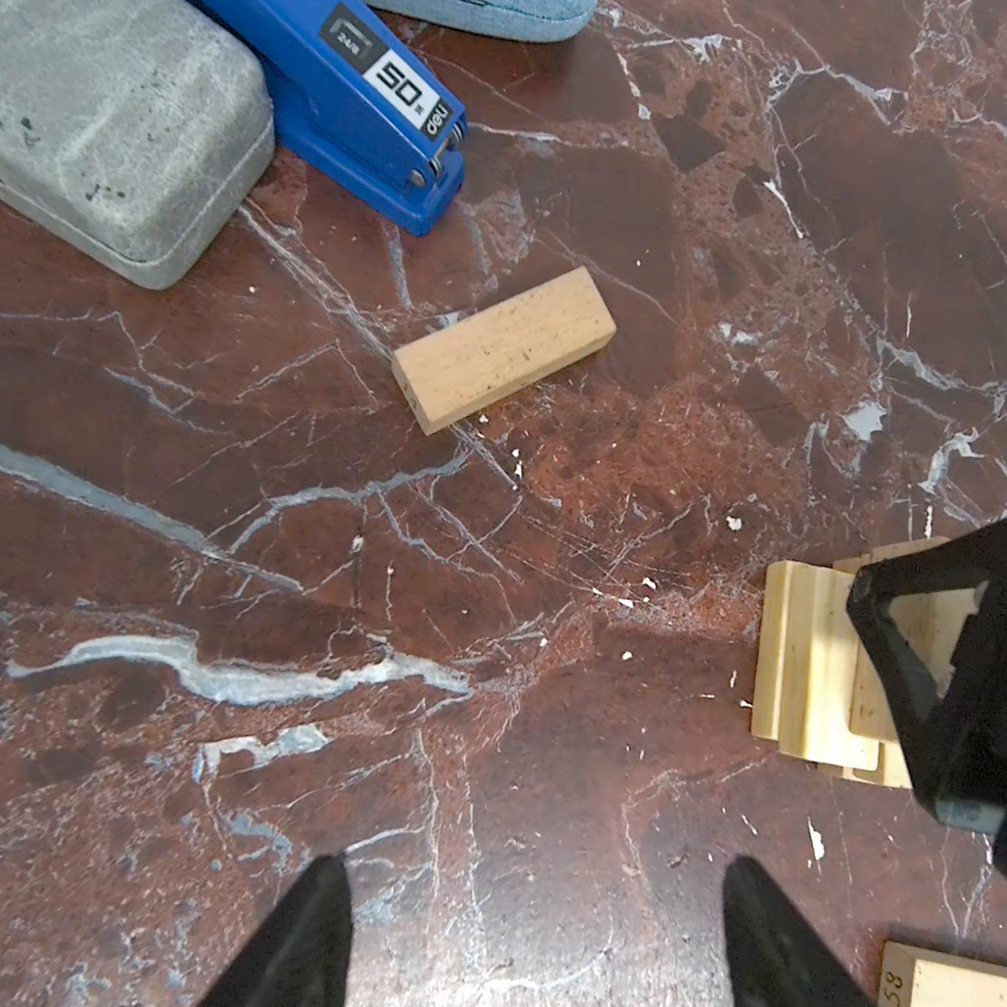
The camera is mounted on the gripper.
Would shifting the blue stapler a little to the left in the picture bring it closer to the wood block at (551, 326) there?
no
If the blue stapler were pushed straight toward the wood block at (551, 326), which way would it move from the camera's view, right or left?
right
